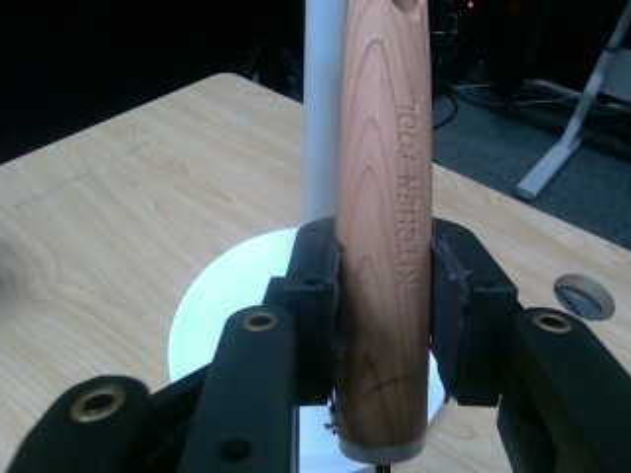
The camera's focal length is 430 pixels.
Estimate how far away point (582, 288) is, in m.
0.378
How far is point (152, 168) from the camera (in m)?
0.466
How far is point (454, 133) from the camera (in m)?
1.719
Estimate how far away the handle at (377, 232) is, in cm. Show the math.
True size ≈ 2.1 cm
Endpoints: (336, 232), (430, 232)
Size in pixels = 430 - 336 = 94 px
Depth = focal length · true size / size in pixels = 430 · 2.1 / 94 = 9.6 cm
